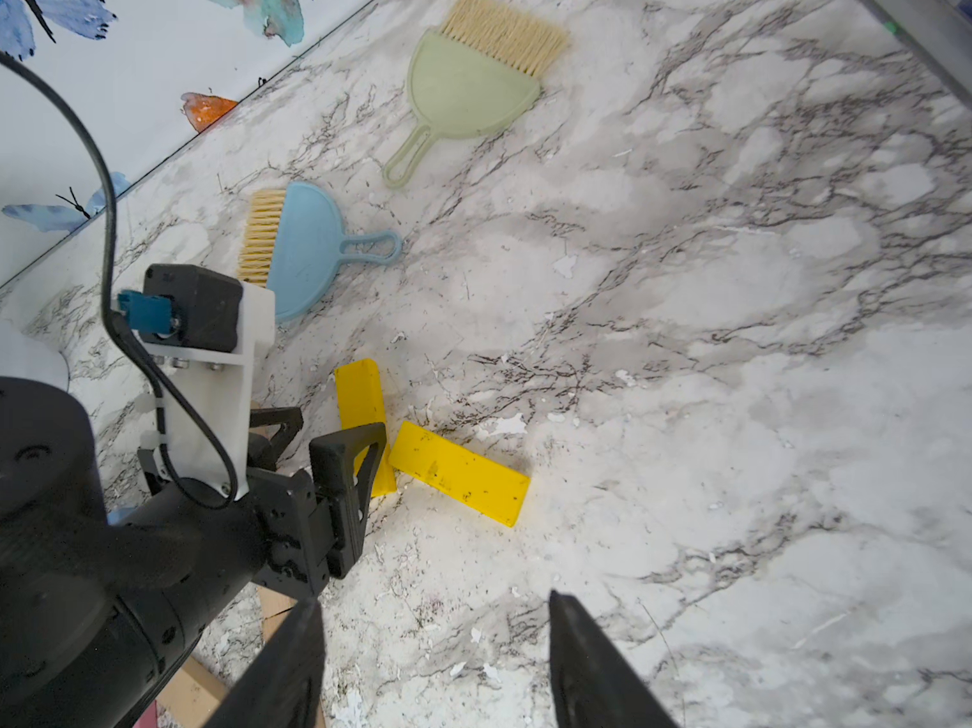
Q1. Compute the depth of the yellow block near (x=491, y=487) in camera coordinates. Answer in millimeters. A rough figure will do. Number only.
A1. 263

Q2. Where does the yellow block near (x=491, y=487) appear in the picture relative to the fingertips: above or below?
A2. above

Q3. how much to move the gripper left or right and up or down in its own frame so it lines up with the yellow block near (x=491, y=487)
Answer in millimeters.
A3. right 39 and down 84

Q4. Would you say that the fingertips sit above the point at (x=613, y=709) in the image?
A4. yes

